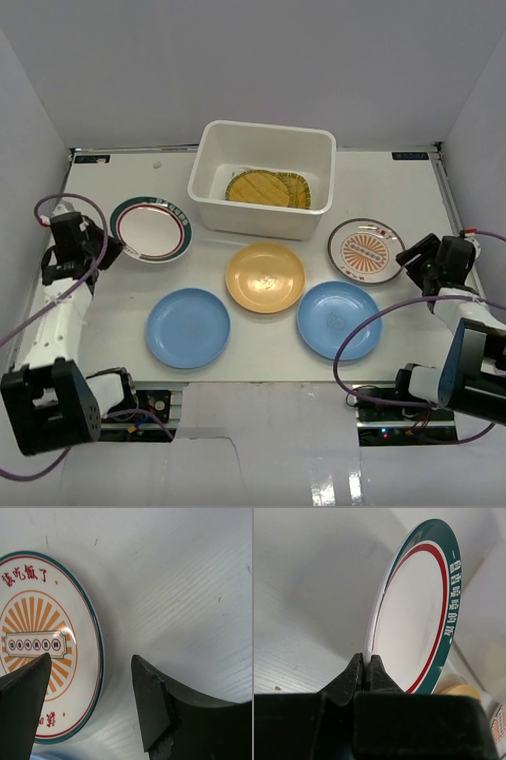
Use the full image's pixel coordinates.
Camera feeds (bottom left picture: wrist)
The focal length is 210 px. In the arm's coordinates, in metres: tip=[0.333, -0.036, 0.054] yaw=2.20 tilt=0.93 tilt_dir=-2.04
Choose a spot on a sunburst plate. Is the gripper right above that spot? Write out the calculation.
Sunburst plate: at (31, 644)
Going straight down, the gripper lands at: (104, 655)
Error right in the image ~ -0.099 m
Error up in the image ~ -0.001 m
Image right, in the arm's axes = (cos(yaw), sin(yaw)) = (cos(2.20), sin(2.20)) = (-0.589, 0.808)
Image up, in the arm's axes = (-sin(yaw), cos(yaw)) = (-0.808, -0.589)
Move = error right * image right + error up * image up = -0.099 * (-0.589, 0.808) + (-0.001) * (-0.808, -0.589) = (0.059, -0.079) m
New position = tip + move = (0.333, -0.036) + (0.059, -0.079) = (0.392, -0.115) m
Length of the move = sqrt(0.059**2 + (-0.079)**2) = 0.099 m
Lined up (within 0.02 m)? 0.099 >= 0.02, so no
